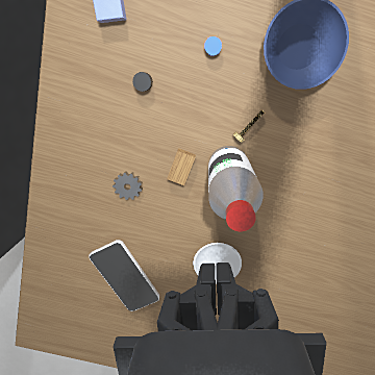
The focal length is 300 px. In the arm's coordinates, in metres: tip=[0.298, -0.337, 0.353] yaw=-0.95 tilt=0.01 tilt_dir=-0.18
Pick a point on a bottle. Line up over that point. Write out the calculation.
Bottle: pixel (233, 187)
Spot straight below the gripper: (210, 154)
Offset right in the picture ≈ 0.024 m
Offset up in the picture ≈ 0.001 m
Picture right, in the arm's axes = (cos(yaw), sin(yaw)) = (cos(-0.95), sin(-0.95)) = (0.582, -0.813)
Picture up, in the arm's axes = (-sin(yaw), cos(yaw)) = (0.813, 0.582)
Move = offset right × picture right + offset up × picture up = 0.024 × (0.582, -0.813) + 0.001 × (0.813, 0.582) = (0.015, -0.019) m
Goal = tip + move = (0.298, -0.337) + (0.015, -0.019) = (0.313, -0.356) m
Length of the move = √(0.015² + (-0.019)²) = 0.024 m
Lined up to begin with (within 0.02 m)? 0.024 ≥ 0.02, so no
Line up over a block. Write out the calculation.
Block: pixel (181, 166)
Spot straight below the gripper: (210, 154)
Offset right in the picture ≈ -0.045 m
Offset up in the picture ≈ -0.015 m
Picture right, in the arm's axes = (cos(yaw), sin(yaw)) = (cos(-0.95), sin(-0.95)) = (0.582, -0.813)
Picture up, in the arm's axes = (-sin(yaw), cos(yaw)) = (0.813, 0.582)
Move = offset right × picture right + offset up × picture up = -0.045 × (0.582, -0.813) + (-0.015) × (0.813, 0.582) = (-0.038, 0.028) m
Goal = tip + move = (0.298, -0.337) + (-0.038, 0.028) = (0.260, -0.309) m
Length of the move = √((-0.038)² + 0.028²) = 0.047 m
Lined up to begin with (within 0.02 m)? 0.047 ≥ 0.02, so no
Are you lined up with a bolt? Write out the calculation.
Bolt: pixel (248, 126)
Spot straight below the gripper: (210, 154)
Offset right in the picture ≈ 0.058 m
Offset up in the picture ≈ 0.043 m
Picture right, in the arm's axes = (cos(yaw), sin(yaw)) = (cos(-0.95), sin(-0.95)) = (0.582, -0.813)
Picture up, in the arm's axes = (-sin(yaw), cos(yaw)) = (0.813, 0.582)
Move = offset right × picture right + offset up × picture up = 0.058 × (0.582, -0.813) + 0.043 × (0.813, 0.582) = (0.069, -0.022) m
Goal = tip + move = (0.298, -0.337) + (0.069, -0.022) = (0.367, -0.359) m
Length of the move = √(0.069² + (-0.022)²) = 0.072 m
Lined up (within 0.02 m)? 0.072 ≥ 0.02, so no
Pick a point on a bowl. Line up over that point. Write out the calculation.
Bowl: pixel (218, 255)
Spot straight below the gripper: (210, 154)
Offset right in the picture ≈ 0.008 m
Offset up in the picture ≈ -0.186 m
Picture right, in the arm's axes = (cos(yaw), sin(yaw)) = (cos(-0.95), sin(-0.95)) = (0.582, -0.813)
Picture up, in the arm's axes = (-sin(yaw), cos(yaw)) = (0.813, 0.582)
Move = offset right × picture right + offset up × picture up = 0.008 × (0.582, -0.813) + (-0.186) × (0.813, 0.582) = (-0.147, -0.115) m
Goal = tip + move = (0.298, -0.337) + (-0.147, -0.115) = (0.151, -0.452) m
Length of the move = √((-0.147)² + (-0.115)²) = 0.187 m
Lined up to begin with (within 0.02 m)? 0.187 ≥ 0.02, so no
